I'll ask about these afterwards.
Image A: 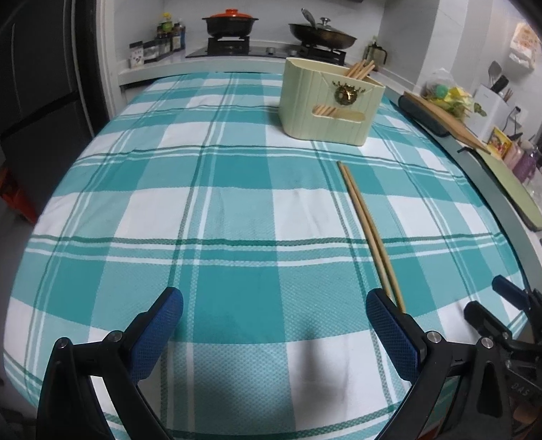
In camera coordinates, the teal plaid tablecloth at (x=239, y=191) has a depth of 256 millimeters.
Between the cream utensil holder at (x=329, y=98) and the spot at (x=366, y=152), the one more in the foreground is the cream utensil holder at (x=329, y=98).
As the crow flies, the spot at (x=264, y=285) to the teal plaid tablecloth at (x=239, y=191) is 120 millimeters.
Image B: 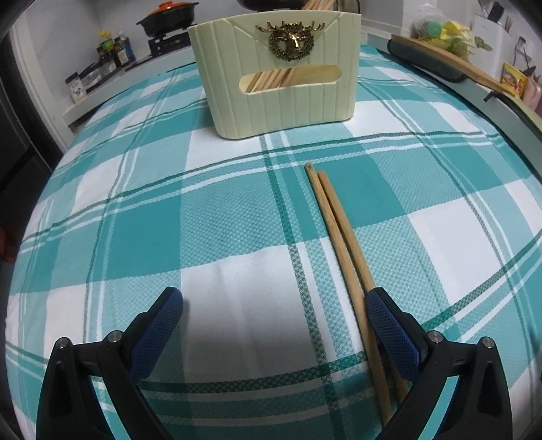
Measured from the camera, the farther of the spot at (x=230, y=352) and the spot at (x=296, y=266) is the spot at (x=296, y=266).
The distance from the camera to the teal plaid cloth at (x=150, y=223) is 163 millimeters.
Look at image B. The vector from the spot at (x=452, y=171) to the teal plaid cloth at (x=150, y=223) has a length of 286 millimeters.
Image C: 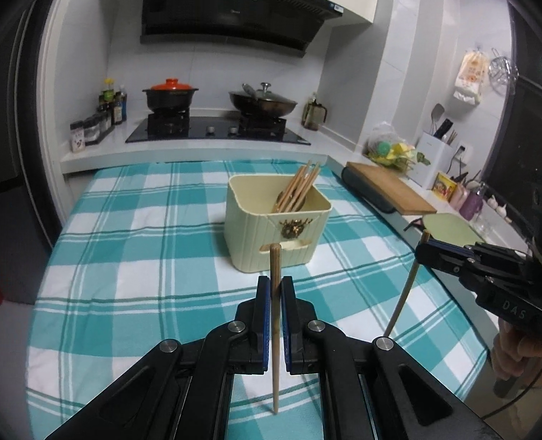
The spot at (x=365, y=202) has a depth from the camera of 705 millimeters.
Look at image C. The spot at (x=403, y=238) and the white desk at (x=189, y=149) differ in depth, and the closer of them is the spot at (x=403, y=238).
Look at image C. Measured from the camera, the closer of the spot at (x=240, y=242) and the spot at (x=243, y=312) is the spot at (x=243, y=312).
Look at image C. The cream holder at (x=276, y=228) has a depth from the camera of 328 millimeters.
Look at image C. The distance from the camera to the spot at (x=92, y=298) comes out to 249 millimeters.
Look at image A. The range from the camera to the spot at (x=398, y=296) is 183 millimeters.
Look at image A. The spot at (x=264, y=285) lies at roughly 184 millimeters from the camera.
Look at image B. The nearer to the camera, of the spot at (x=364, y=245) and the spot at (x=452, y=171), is the spot at (x=364, y=245).
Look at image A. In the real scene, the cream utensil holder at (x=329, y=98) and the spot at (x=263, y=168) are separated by 156 millimeters, point to point.
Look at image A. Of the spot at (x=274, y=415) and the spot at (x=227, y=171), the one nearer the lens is the spot at (x=274, y=415).
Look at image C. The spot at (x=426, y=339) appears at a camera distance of 294 millimeters.
